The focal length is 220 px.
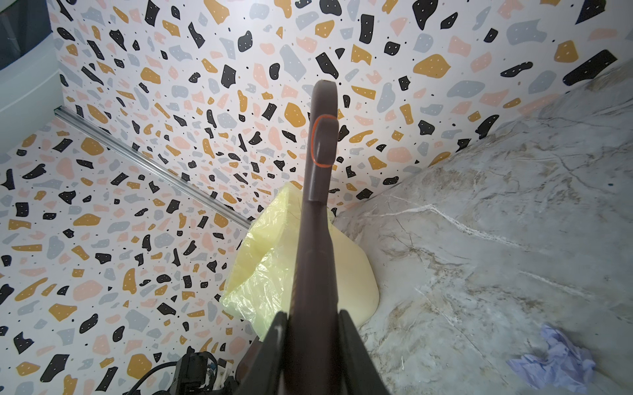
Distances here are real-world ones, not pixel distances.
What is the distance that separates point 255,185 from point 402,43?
61.1cm

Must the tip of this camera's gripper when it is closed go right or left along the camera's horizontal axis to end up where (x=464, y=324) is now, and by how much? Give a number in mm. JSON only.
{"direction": "right", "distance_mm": 229}

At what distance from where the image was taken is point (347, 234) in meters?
0.696

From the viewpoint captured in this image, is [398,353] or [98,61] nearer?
[398,353]

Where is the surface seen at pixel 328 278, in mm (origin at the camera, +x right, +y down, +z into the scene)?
(7, 33, 94)

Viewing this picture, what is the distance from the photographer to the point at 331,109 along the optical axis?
0.445 ft

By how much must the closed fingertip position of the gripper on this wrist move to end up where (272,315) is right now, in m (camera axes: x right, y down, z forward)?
(-0.060, 0.128, 0.258)

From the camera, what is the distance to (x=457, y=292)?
0.359 m

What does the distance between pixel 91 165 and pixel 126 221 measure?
0.717 ft

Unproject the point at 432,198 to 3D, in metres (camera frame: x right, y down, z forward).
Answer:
(0.273, 0.006, 0.503)

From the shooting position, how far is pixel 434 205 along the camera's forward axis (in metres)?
0.488

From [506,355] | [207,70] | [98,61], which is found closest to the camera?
[506,355]

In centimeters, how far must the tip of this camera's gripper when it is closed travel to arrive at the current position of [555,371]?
32.5

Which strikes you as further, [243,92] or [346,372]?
[243,92]

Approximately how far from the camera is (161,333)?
0.733 m

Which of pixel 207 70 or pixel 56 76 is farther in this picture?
pixel 56 76

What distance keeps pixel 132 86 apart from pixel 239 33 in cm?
40.3

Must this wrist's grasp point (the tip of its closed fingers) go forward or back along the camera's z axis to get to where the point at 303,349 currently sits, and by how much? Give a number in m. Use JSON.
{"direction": "back", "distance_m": 0.022}

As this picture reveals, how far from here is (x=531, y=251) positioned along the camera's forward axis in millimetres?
313

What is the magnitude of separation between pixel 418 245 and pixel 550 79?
14.39 inches

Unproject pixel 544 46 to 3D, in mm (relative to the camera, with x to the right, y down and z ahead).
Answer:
(390, -234, 373)

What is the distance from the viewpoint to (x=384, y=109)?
51.9 centimetres

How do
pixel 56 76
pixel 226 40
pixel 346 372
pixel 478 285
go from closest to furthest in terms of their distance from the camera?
pixel 346 372, pixel 478 285, pixel 226 40, pixel 56 76

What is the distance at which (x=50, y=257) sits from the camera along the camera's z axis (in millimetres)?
653

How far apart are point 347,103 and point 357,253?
1.095 ft

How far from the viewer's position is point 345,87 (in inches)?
19.96

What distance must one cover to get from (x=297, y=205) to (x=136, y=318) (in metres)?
0.697
